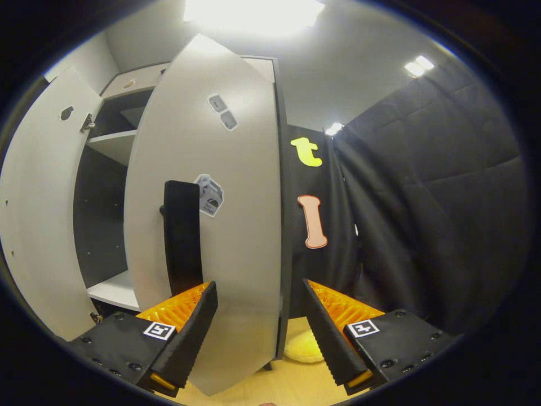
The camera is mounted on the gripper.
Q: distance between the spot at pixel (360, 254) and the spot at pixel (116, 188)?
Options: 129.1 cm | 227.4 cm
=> 129.1 cm
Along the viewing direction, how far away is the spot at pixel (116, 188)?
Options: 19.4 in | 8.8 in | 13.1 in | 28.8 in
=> 19.4 in
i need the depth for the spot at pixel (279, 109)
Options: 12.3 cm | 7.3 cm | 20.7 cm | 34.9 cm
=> 34.9 cm
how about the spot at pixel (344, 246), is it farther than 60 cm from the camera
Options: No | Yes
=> Yes
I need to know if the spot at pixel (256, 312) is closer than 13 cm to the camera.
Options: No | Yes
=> No
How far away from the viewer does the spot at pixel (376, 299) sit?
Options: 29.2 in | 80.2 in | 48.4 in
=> 29.2 in
